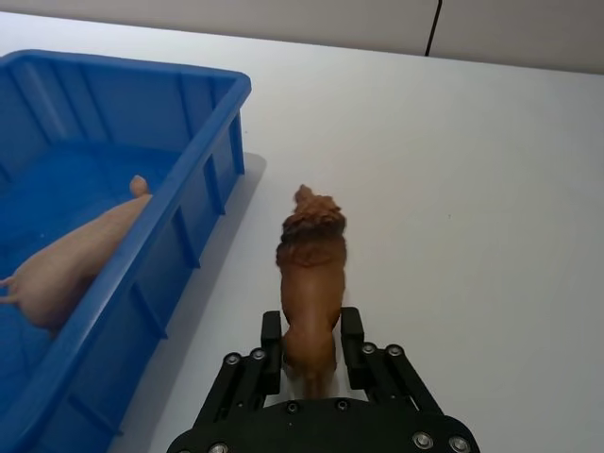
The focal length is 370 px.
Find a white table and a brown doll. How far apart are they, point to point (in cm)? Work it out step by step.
White table: pixel (491, 170), depth ≈ 30.9 cm
Brown doll: pixel (311, 269), depth ≈ 17.3 cm
Gap in the image plane ≈ 16.8 cm
Depth gap = 30.9 − 17.3 = 13.6 cm
Total distance = √(gap in the image plane² + depth gap²) = √(16.8² + 13.6²) = 21.6 cm
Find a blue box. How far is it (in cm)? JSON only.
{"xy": [193, 202], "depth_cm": 20.9}
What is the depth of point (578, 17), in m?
0.405
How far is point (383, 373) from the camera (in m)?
0.137
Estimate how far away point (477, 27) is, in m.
0.432
